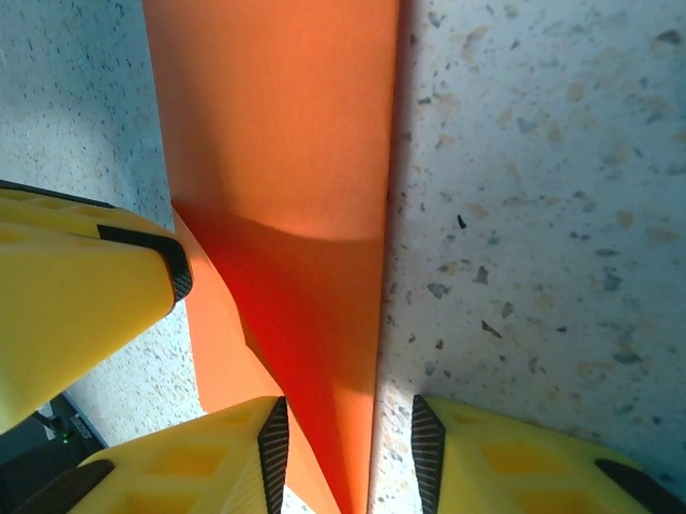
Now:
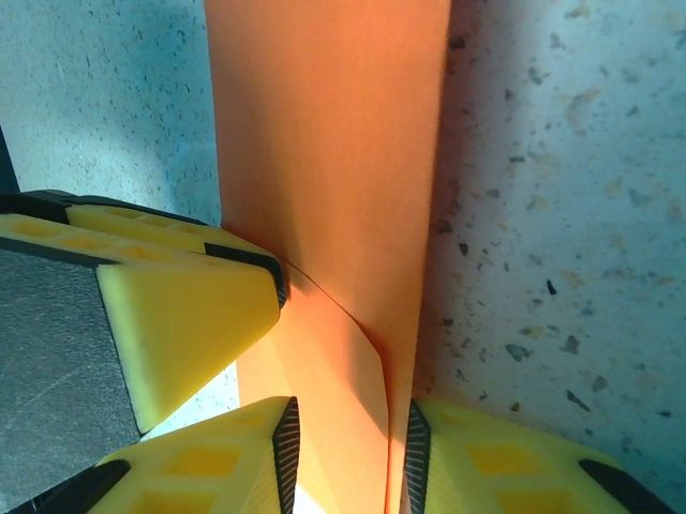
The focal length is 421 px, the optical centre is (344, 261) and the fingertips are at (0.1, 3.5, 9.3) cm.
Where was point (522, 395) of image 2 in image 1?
[445, 332]
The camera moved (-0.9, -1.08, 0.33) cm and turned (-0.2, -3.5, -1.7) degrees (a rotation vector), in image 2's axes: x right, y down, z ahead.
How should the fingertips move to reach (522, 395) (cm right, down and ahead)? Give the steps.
In image 1: (445, 332)
Lens distortion: small
With the camera's turn undone = (445, 332) rotated by (0.2, 3.5, 1.7) degrees = (470, 335)
Disparity in y = 335 - 395 = -60 px
Pixels from centre = 335 - 261 = 74 px
Depth = (focal length * move down - pixels from centre * move ahead) / disparity = (421 * (-1.08) - 74 * 0.33) / (-60) = (-454.68 - 24.42) / (-60) = -479.1 / (-60) = 8.0 cm
Right of the camera = (x - centre x) * depth / focal length = (522 - 344) * 8.0 / 421 = 3.4 cm
Down from the camera = (y - centre y) * depth / focal length = (395 - 261) * 8.0 / 421 = 2.5 cm
Offset = (right, down, depth) - fingertips = (3.4, 2.5, 8.0) - (0.1, 3.5, 9.3) = (3.3, -1.0, -1.3) cm
Would the fingertips close on that exact spot? maybe
